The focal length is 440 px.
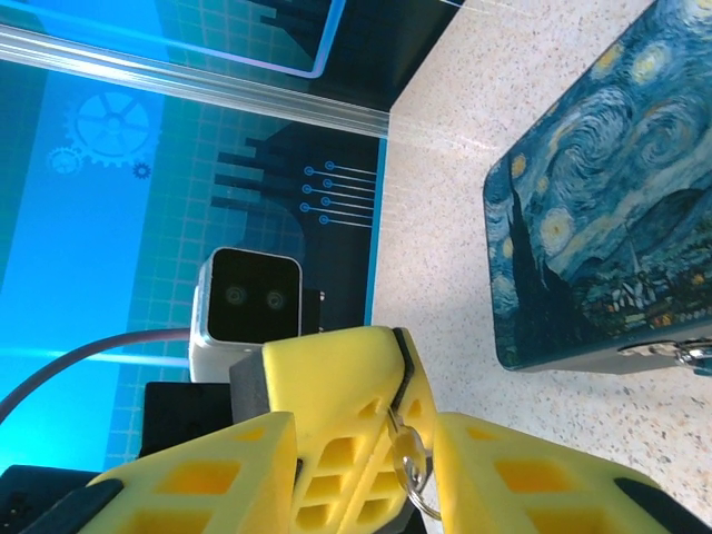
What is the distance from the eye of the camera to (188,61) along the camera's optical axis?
75.4 centimetres

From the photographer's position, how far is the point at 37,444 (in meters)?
0.674

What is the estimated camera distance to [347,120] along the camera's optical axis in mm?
845

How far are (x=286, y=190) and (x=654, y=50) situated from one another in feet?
2.317

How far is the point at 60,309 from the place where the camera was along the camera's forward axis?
2.313 feet

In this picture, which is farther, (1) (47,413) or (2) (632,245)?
(1) (47,413)

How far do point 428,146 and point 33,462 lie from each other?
30.16 inches

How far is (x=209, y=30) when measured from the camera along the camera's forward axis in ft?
2.208

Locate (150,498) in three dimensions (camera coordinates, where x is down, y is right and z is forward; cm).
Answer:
(3.2, -2.9, 6.0)

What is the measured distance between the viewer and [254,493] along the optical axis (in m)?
0.062

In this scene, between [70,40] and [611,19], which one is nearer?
[611,19]

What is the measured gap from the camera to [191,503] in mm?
60

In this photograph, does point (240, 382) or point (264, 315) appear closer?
point (240, 382)

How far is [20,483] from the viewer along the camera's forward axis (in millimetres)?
177

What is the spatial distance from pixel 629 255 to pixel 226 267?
16.3 cm

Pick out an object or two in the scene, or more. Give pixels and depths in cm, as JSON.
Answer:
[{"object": "key", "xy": [409, 462], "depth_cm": 10.7}, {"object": "box", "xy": [601, 200], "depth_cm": 18.5}, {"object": "desk", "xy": [467, 223], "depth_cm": 45.8}, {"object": "padlock", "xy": [681, 352], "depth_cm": 17.3}]

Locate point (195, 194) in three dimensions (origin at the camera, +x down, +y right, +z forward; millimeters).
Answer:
(-139, -292, 782)

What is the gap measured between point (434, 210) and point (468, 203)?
9.1 cm
